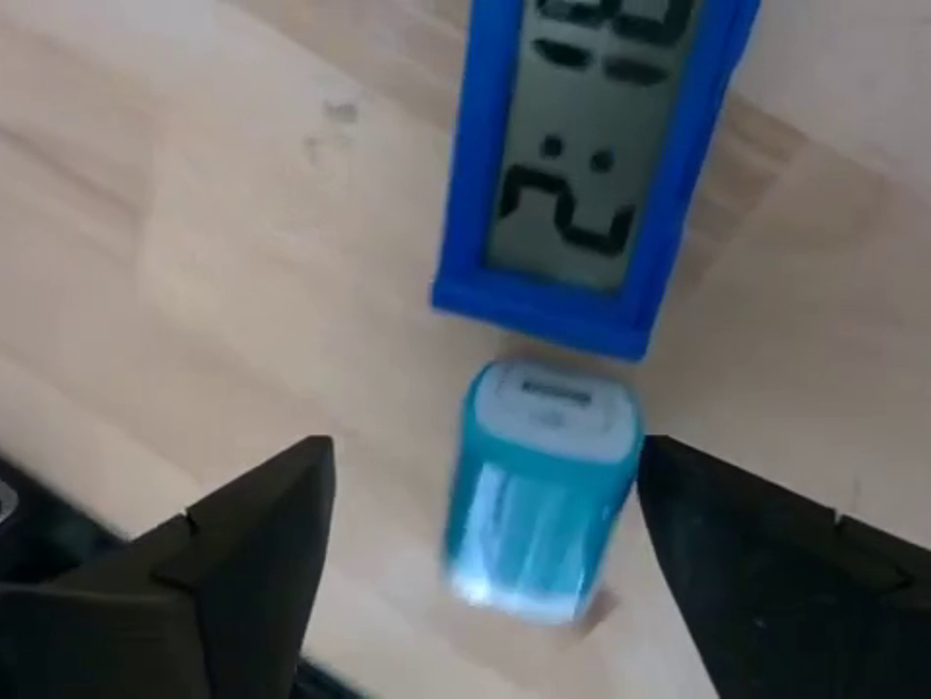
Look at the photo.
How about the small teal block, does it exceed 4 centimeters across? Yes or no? No
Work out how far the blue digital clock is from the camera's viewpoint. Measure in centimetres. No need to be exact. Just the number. 9
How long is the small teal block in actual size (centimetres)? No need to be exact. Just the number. 4
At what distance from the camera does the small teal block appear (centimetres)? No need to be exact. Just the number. 10
